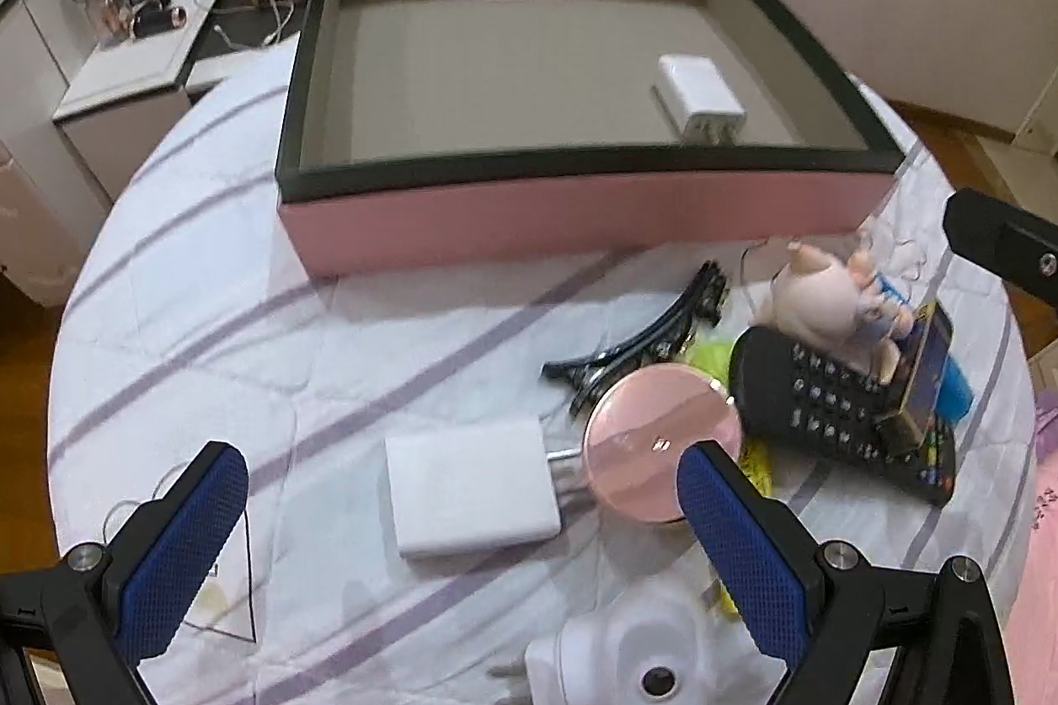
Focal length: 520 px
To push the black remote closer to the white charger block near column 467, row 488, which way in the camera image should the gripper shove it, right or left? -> Left
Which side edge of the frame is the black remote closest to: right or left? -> Right
